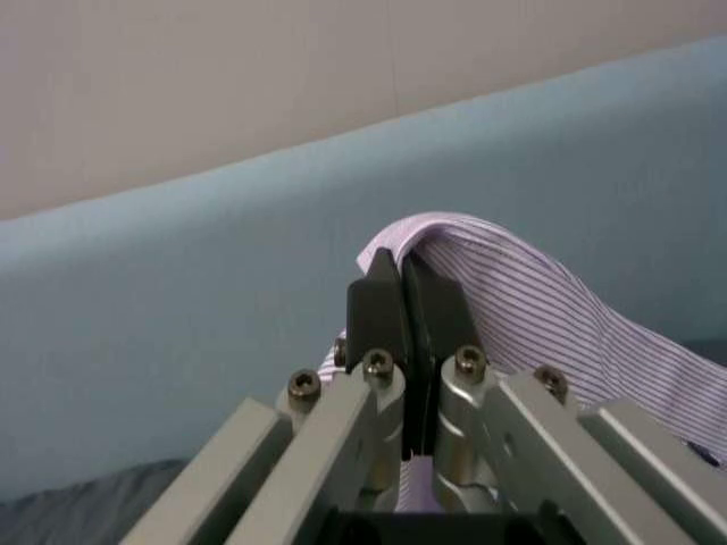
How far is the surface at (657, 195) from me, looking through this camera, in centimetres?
~58.3 cm.
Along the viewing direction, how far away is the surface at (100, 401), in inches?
~26.7 in.
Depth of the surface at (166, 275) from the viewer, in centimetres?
~59.1 cm.
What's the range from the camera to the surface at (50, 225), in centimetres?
~62.0 cm.
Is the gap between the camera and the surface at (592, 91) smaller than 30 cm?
No.
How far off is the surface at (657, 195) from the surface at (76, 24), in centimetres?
~95.3 cm.
